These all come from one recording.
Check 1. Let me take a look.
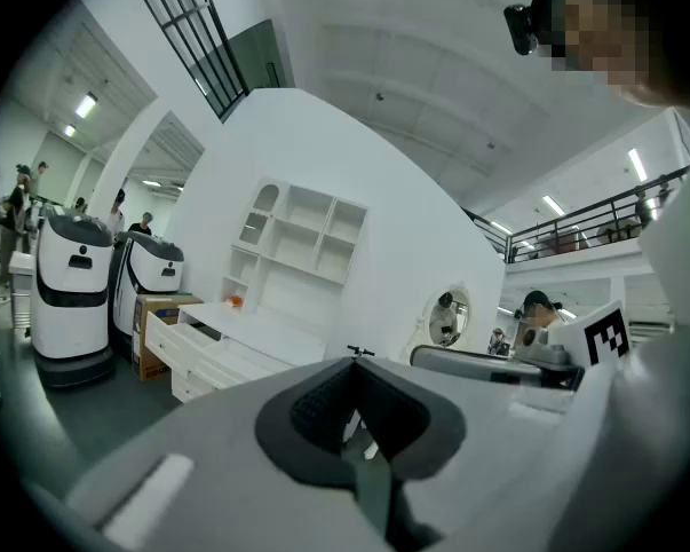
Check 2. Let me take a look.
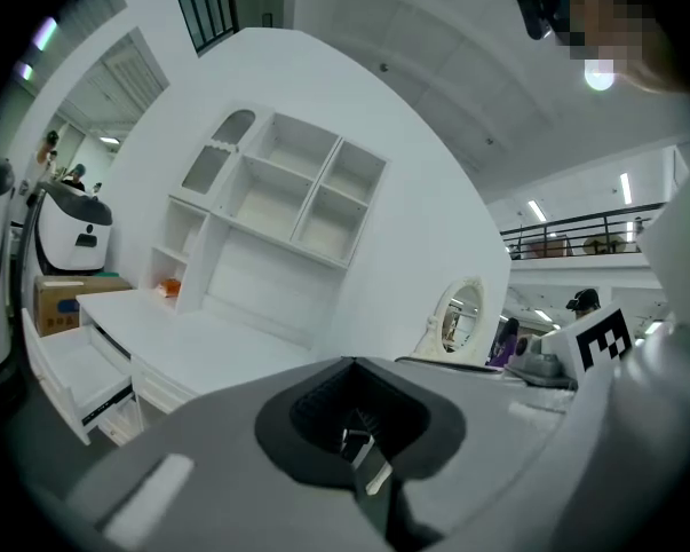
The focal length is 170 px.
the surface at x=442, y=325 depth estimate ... 1.1 m.
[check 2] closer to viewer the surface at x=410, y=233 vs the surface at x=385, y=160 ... The surface at x=385, y=160.
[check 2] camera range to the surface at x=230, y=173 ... 0.6 m.
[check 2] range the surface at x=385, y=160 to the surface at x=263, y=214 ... 0.7 m.
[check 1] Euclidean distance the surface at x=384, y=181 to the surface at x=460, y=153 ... 4.4 m.
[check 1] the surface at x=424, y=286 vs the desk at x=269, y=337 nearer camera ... The desk at x=269, y=337.
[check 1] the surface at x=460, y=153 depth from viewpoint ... 3.7 m.
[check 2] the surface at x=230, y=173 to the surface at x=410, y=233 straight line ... 1.1 m.
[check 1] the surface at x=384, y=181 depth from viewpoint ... 1.5 m.
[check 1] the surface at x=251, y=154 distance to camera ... 1.6 m.
